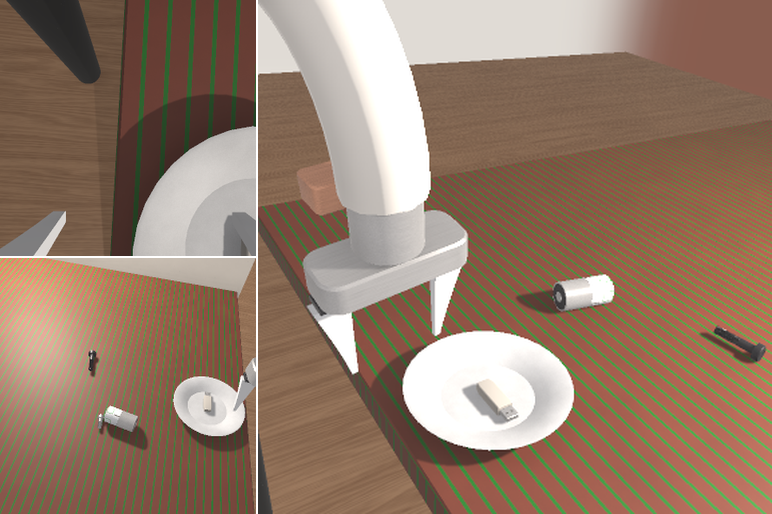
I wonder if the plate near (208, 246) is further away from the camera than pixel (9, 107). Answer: Nope
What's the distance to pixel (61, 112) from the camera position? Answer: 108.3 centimeters
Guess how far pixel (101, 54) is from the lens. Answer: 108.3 centimeters
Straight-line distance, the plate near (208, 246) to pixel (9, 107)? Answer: 101.8 centimeters
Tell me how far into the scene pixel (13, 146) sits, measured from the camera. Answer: 107.9 centimeters
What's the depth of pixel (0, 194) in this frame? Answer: 108.2 centimeters
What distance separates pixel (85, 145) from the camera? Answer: 108.9 centimeters
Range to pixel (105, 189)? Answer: 109.5 centimeters
